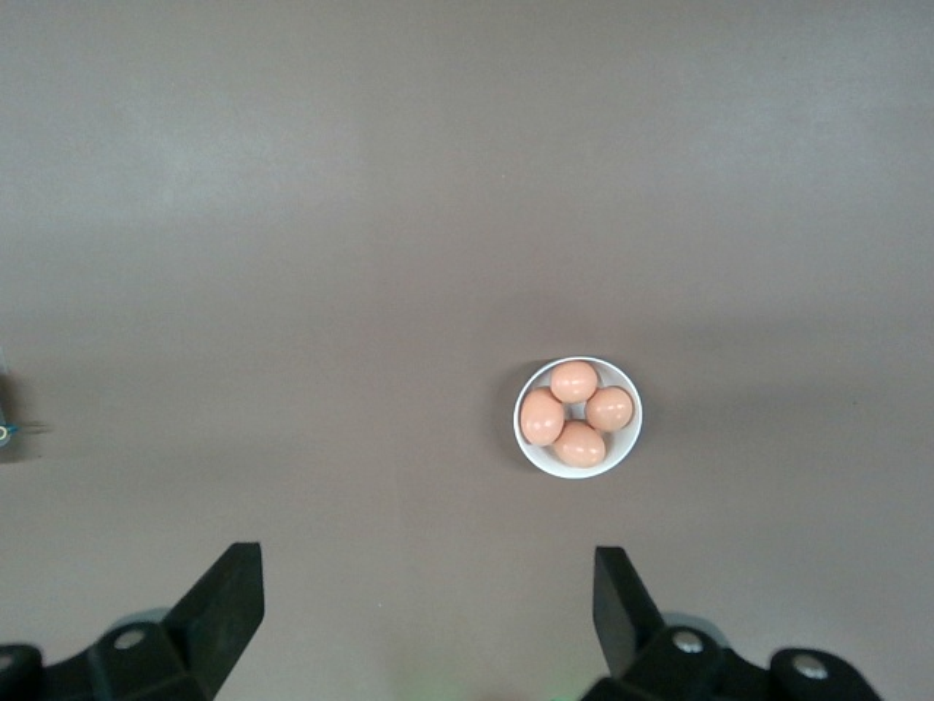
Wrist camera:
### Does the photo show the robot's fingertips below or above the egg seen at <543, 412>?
below

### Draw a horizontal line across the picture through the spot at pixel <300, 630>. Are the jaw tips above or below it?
above

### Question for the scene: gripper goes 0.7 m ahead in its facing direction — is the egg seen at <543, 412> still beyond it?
no

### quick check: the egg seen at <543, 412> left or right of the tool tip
right

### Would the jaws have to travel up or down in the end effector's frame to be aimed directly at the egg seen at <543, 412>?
down

